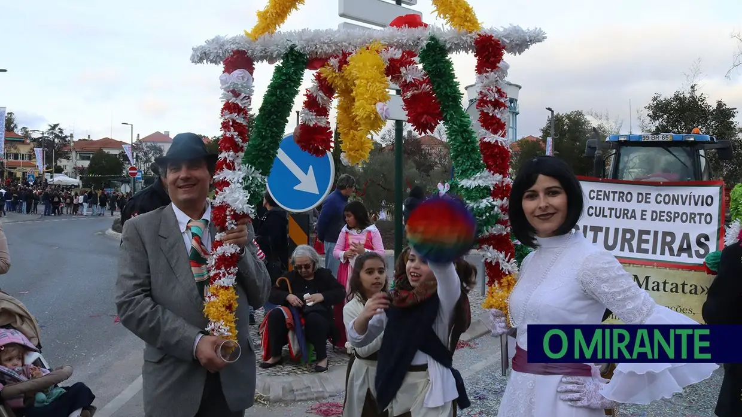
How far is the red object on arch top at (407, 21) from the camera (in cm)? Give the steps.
Edge pixels: (388, 25), (426, 25)
Actual span: about 18.7 cm
Apparent span = 426 - 388 = 38 px
Focal length: about 610 px
Distance = focal length * actual span / apparent span = 610 * 18.7 / 38 = 300.2 cm
